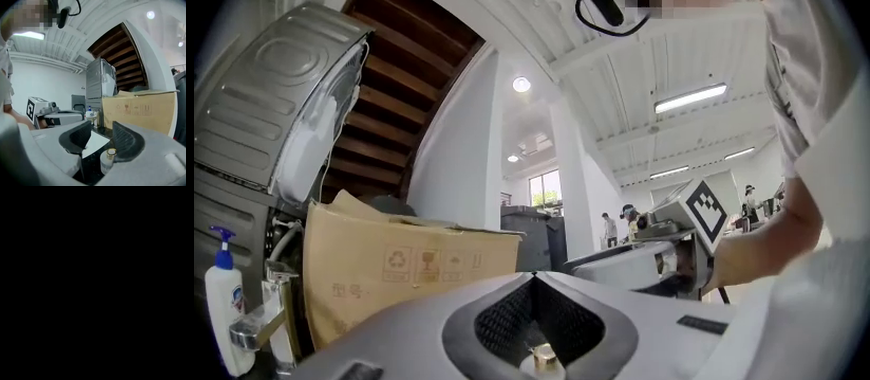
(1) Looking at this photo, is the spot at pixel column 72, row 66 or the spot at pixel column 83, row 88 farther from where the picture was taken?
Solution: the spot at pixel column 83, row 88
(2) Looking at this photo, is the spot at pixel column 98, row 121 or the spot at pixel column 141, row 77 farther from where the picture was taken?
Solution: the spot at pixel column 141, row 77
(3) Looking at this photo, is the spot at pixel column 84, row 71 or the spot at pixel column 119, row 84 farther from where the picture was taken?
Solution: the spot at pixel column 84, row 71
(4) What is the depth value of the spot at pixel column 108, row 59? I need it in m.
Solution: 1.64 m
